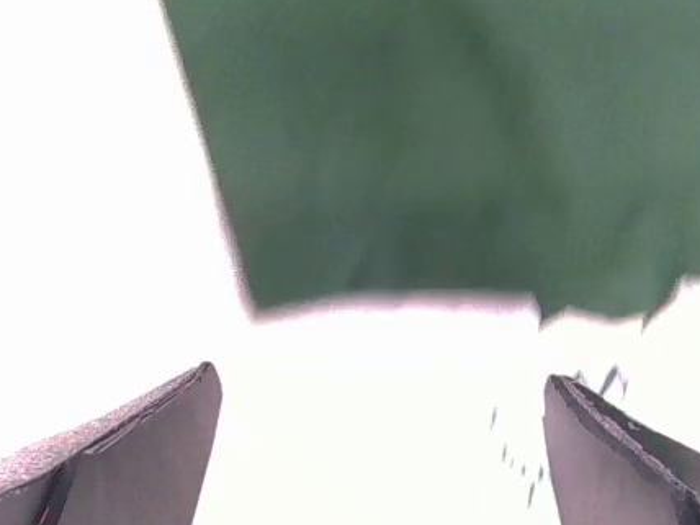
- what is distance of pixel column 66, row 376 to the camera
- 203 millimetres
- what is distance of pixel column 496, row 116 to the camera
- 211 millimetres
- what is distance of pixel column 311, row 228 to the camera
- 207 millimetres
- what is distance of pixel column 555, row 313 to the camera
- 233 millimetres
- what is distance of pixel column 154, row 120 to the camera
- 192 millimetres
- what is distance of pixel column 493, row 156 to the camera
- 214 millimetres
